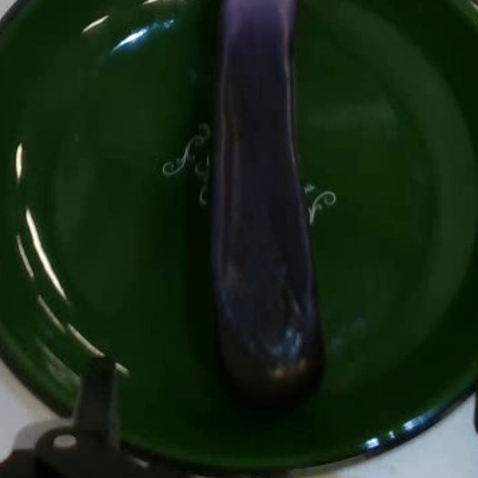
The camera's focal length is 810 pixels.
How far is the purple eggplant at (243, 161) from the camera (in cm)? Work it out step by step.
Physical size ≈ 3.2 cm
Endpoints: (212, 163), (297, 158)
Apparent size = √((297 − 212)² + (163 − 158)²) = 85 px
Depth = focal length × physical size ÷ apparent size = 810 × 3.2 ÷ 85 = 30.5 cm
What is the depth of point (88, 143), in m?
0.335
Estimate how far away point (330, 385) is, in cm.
29.9
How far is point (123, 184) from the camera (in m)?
0.330
